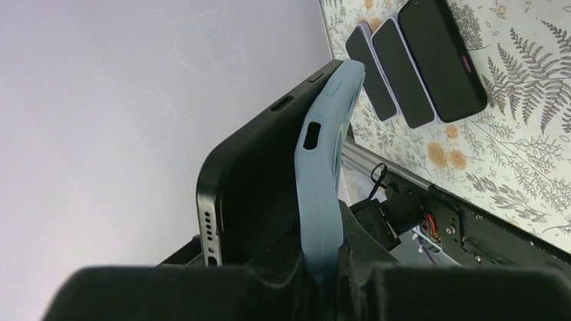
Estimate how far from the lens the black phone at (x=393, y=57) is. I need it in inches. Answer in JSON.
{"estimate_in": 17.7}

